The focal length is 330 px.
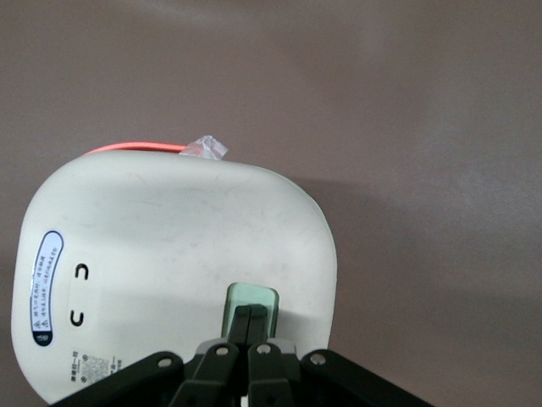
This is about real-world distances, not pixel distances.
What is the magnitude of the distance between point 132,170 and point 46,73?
31.9 centimetres

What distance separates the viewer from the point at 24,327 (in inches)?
7.03

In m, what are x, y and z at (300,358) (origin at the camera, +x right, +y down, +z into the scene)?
(0.013, 0.077, 0.163)

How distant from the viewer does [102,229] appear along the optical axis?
16.9cm

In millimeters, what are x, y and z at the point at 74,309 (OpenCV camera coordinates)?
(-106, 56, 171)

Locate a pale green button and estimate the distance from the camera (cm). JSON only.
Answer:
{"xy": [251, 298], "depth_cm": 15.8}

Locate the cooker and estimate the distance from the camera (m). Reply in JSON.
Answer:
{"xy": [170, 264], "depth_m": 0.163}

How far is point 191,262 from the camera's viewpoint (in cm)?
16.1

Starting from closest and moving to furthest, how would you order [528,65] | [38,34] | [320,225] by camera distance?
[320,225], [528,65], [38,34]

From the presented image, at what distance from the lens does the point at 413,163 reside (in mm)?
319

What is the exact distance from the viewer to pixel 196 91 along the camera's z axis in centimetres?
35.2

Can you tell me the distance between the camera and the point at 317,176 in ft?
1.094

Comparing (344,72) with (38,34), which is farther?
(38,34)

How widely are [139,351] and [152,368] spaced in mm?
79

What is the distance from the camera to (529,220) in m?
0.303

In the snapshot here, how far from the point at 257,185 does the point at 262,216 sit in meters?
0.016

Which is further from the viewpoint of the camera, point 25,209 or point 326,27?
point 25,209

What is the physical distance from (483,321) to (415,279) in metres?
0.074

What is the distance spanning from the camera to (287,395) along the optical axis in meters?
0.079
